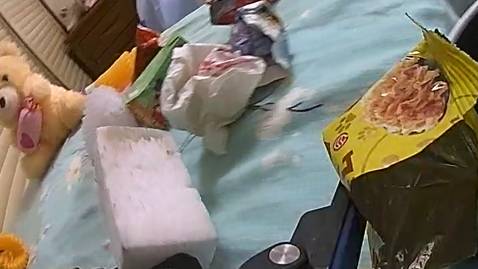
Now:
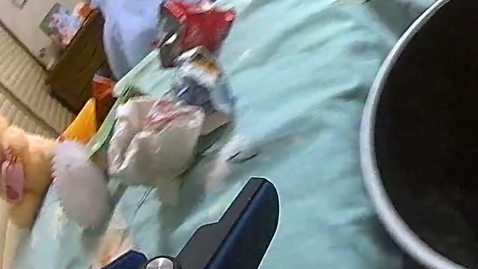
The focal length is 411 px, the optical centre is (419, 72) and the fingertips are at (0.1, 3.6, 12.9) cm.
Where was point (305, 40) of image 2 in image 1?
[372, 4]
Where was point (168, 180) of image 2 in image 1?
[216, 129]
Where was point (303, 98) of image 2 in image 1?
[373, 55]
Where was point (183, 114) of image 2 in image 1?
[244, 61]
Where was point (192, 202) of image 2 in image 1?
[242, 151]
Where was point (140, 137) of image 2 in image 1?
[197, 79]
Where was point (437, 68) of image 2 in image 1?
out of view
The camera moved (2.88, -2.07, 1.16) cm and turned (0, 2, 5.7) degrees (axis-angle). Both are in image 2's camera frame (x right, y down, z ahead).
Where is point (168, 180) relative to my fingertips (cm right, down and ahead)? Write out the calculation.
Same point in image 1: (216, 129)
Lens distortion: too large to triangulate
Depth ≈ 22.3 cm
Right of the camera ≈ -16.2 cm
Down from the camera ≈ 7.0 cm
From the fingertips = (right, down, depth) − fingertips = (-16.2, 7.0, 22.3) − (0.1, 3.6, 12.9) = (-16.3, 3.4, 9.4) cm
Between the fingers? no
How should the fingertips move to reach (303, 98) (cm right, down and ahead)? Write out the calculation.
Same point in image 1: (373, 55)
Lens distortion: small
Without the rotation = (373, 55) rotated by (0, -2, -5.7) degrees = (357, 60)
Shift in x = 357 − 303 = 54 px
Pixels from centre = 357 − 419 = -62 px
Depth = (focal length × move right − pixels from centre × move ahead) / shift = (411 × 2.88 − (-62) × 1.16) / 54 = (1183.68 − (-71.92)) / 54 = 1255.6 / 54 = 23.3 cm
Right of the camera ≈ -6.8 cm
Down from the camera ≈ 1.5 cm
From the fingertips = (right, down, depth) − fingertips = (-6.8, 1.5, 23.3) − (0.1, 3.6, 12.9) = (-6.9, -2.1, 10.4) cm
Between the fingers? no
